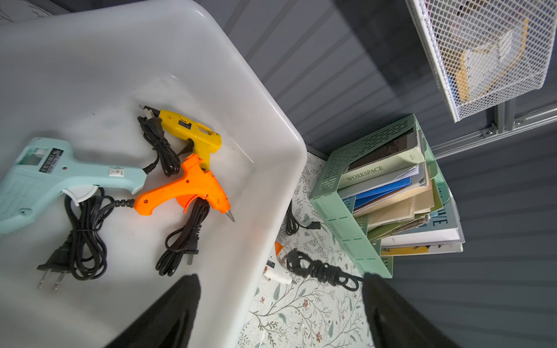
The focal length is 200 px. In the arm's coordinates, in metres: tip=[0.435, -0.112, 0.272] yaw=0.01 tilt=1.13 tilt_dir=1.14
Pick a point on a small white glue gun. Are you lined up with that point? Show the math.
Small white glue gun: pixel (276, 269)
Spot straight below the gripper: (151, 284)
Gap right in the image ≈ 0.207 m
Gap up in the image ≈ 0.024 m
Image right, in the arm's axes = (cos(yaw), sin(yaw)) = (cos(0.01), sin(0.01)) = (1.000, 0.010)
Image up, in the arm's axes = (-sin(yaw), cos(yaw)) = (-0.010, 1.000)
Move = gap right × image right + gap up × image up = 0.207 × (1.000, 0.010) + 0.024 × (-0.010, 1.000) = (0.207, 0.026) m
Target = tip + move = (0.435, -0.112) + (0.207, 0.026) = (0.642, -0.086) m
Distance to move = √(0.207² + 0.026²) = 0.209 m
Lined up (within 0.02 m)? 0.209 ≥ 0.02, so no
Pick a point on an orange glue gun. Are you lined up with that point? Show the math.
Orange glue gun: pixel (186, 190)
Spot straight below the gripper: (151, 284)
Gap right in the image ≈ 0.006 m
Gap up in the image ≈ 0.115 m
Image right, in the arm's axes = (cos(yaw), sin(yaw)) = (cos(0.01), sin(0.01)) = (1.000, 0.010)
Image up, in the arm's axes = (-sin(yaw), cos(yaw)) = (-0.010, 1.000)
Move = gap right × image right + gap up × image up = 0.006 × (1.000, 0.010) + 0.115 × (-0.010, 1.000) = (0.005, 0.115) m
Target = tip + move = (0.435, -0.112) + (0.005, 0.115) = (0.440, 0.003) m
Distance to move = √(0.005² + 0.115²) = 0.115 m
Lined up (within 0.02 m)? 0.115 ≥ 0.02, so no
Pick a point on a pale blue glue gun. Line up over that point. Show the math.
Pale blue glue gun: pixel (60, 178)
Spot straight below the gripper: (151, 284)
Gap right in the image ≈ -0.121 m
Gap up in the image ≈ 0.096 m
Image right, in the arm's axes = (cos(yaw), sin(yaw)) = (cos(0.01), sin(0.01)) = (1.000, 0.010)
Image up, in the arm's axes = (-sin(yaw), cos(yaw)) = (-0.010, 1.000)
Move = gap right × image right + gap up × image up = -0.121 × (1.000, 0.010) + 0.096 × (-0.010, 1.000) = (-0.122, 0.095) m
Target = tip + move = (0.435, -0.112) + (-0.122, 0.095) = (0.313, -0.017) m
Distance to move = √((-0.122)² + 0.095²) = 0.155 m
Lined up to begin with (within 0.02 m)? 0.155 ≥ 0.02, so no
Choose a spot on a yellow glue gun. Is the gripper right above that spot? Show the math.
Yellow glue gun: pixel (190, 129)
Spot straight below the gripper: (151, 284)
Gap right in the image ≈ -0.008 m (measured in the arm's xy plane; from this camera angle, the point appears right of the landing spot)
Gap up in the image ≈ 0.218 m
Image right, in the arm's axes = (cos(yaw), sin(yaw)) = (cos(0.01), sin(0.01)) = (1.000, 0.010)
Image up, in the arm's axes = (-sin(yaw), cos(yaw)) = (-0.010, 1.000)
Move = gap right × image right + gap up × image up = -0.008 × (1.000, 0.010) + 0.218 × (-0.010, 1.000) = (-0.010, 0.218) m
Target = tip + move = (0.435, -0.112) + (-0.010, 0.218) = (0.425, 0.106) m
Distance to move = √((-0.010)² + 0.218²) = 0.218 m
Lined up (within 0.02 m)? 0.218 ≥ 0.02, so no
